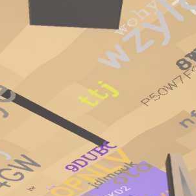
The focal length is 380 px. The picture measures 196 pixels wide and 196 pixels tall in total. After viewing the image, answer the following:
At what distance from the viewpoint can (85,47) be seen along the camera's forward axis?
0.270 metres

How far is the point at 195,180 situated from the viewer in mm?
421

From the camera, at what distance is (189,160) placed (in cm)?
38.9

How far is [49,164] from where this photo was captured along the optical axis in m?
0.384

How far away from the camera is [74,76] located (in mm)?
292

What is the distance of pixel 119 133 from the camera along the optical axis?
1.145 ft

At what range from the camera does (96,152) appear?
14.60 inches
